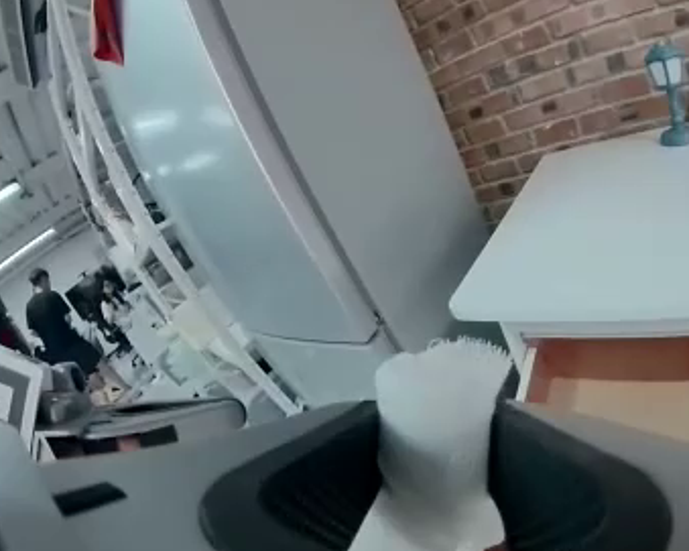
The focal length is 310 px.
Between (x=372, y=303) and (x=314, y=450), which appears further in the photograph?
(x=372, y=303)

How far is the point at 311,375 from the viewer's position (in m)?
0.719

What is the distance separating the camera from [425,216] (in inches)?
23.24

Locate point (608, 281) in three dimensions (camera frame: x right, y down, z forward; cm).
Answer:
(24.6, 1.0, 22.2)

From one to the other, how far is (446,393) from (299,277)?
14.82 inches

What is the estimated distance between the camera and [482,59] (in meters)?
0.600

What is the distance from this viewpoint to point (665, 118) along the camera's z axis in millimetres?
388

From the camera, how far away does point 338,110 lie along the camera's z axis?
1.490 feet

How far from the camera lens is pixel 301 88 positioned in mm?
408

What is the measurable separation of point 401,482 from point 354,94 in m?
0.539

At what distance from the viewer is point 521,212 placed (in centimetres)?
43.7

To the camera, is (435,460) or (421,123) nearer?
(435,460)

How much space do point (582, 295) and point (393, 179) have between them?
0.380 meters

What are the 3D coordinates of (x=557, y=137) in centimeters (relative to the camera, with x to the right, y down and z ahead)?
(50.6, -34.3, 58.6)

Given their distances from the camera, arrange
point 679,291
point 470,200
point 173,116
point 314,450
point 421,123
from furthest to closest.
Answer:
point 470,200 > point 421,123 > point 173,116 > point 679,291 > point 314,450

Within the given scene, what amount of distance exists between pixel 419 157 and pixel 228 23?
0.418 m

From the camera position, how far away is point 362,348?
47.8cm

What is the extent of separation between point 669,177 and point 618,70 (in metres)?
0.360

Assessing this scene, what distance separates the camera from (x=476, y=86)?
65.0 centimetres

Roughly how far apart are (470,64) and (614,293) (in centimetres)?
69.9

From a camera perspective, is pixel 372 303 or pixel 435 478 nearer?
pixel 435 478

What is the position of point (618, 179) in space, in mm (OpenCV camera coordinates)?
(427, -152, 348)

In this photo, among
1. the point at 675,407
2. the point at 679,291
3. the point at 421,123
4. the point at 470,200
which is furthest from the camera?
the point at 470,200
